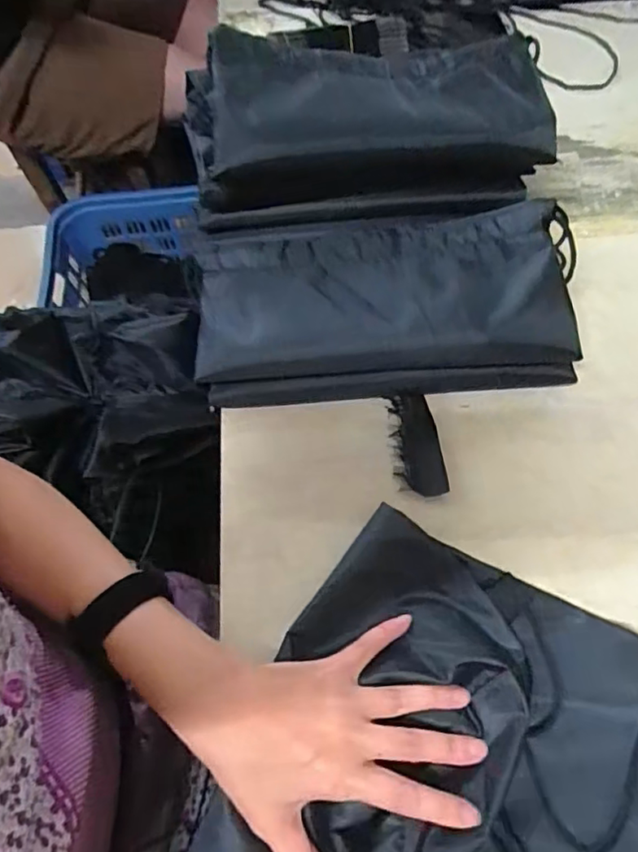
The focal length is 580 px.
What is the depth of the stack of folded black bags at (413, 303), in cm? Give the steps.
Endpoints: (198, 330), (573, 303)
Real size: about 30.3 cm
Size in the image = sqrt((573 - 198)^2 + (330 - 303)^2) = 376 px
Depth = focal length * real size / size in the image = 580 * 30.3 / 376 = 46.7 cm
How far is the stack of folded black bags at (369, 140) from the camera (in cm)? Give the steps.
Endpoints: (184, 126), (555, 126)
Real size: about 31.8 cm
Size in the image = 555 - 184 = 371 px
Depth = focal length * real size / size in the image = 580 * 31.8 / 371 = 49.7 cm
